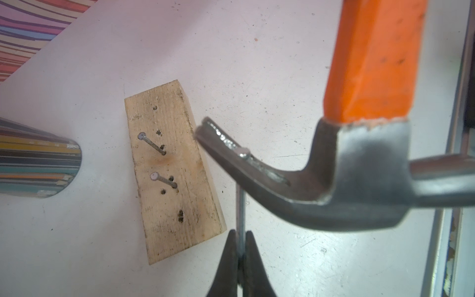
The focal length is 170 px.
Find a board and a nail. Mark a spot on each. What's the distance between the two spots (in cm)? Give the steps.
Board: pixel (182, 213), depth ≈ 18.0 cm
Nail: pixel (142, 136), depth ≈ 18.3 cm
Gap in the image plane ≈ 9.0 cm
Depth gap = 18.3 - 18.0 = 0.3 cm
Distance = √(gap in the image plane² + depth gap²) = √(9.0² + 0.3²) = 9.0 cm
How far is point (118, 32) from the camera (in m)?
0.340
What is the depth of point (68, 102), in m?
0.287
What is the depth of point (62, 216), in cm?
22.3
